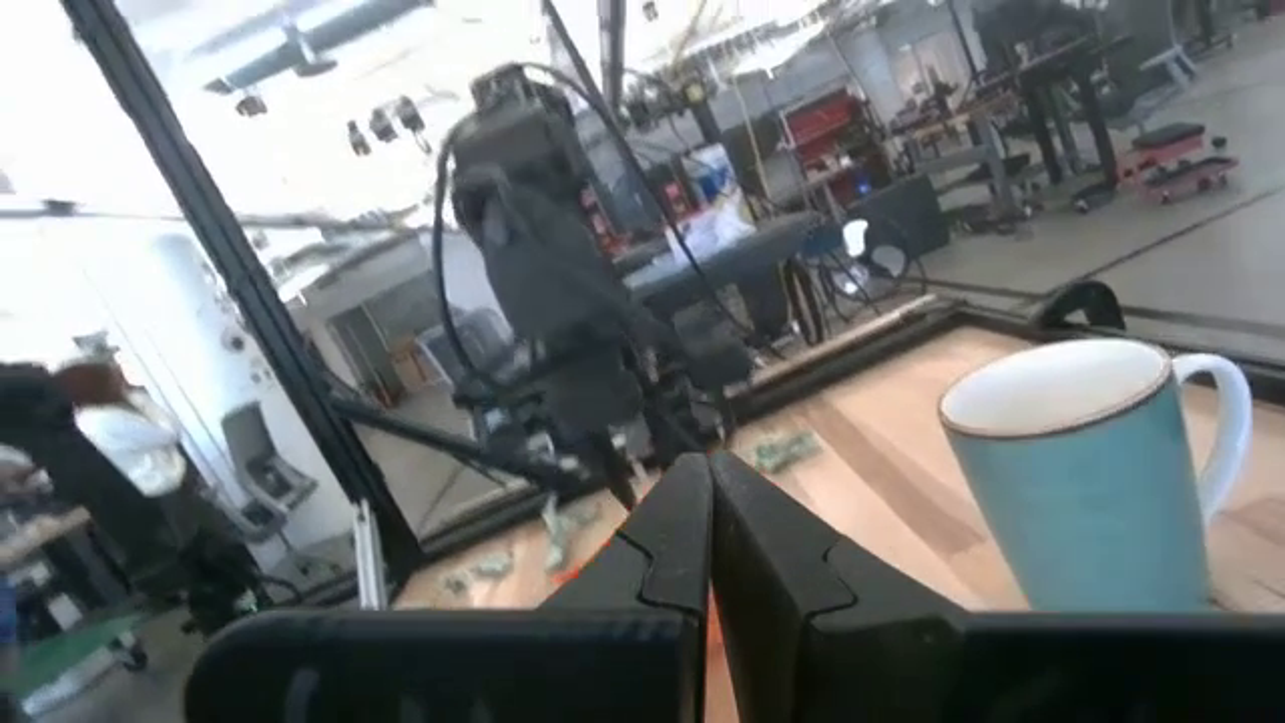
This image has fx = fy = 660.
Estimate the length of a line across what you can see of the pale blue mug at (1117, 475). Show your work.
True size ≈ 12.2 cm
Endpoints: (964, 475), (1235, 475)
Apparent size = 1235 - 964 = 271 px
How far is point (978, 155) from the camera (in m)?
3.798
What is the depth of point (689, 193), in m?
1.611
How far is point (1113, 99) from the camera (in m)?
3.632
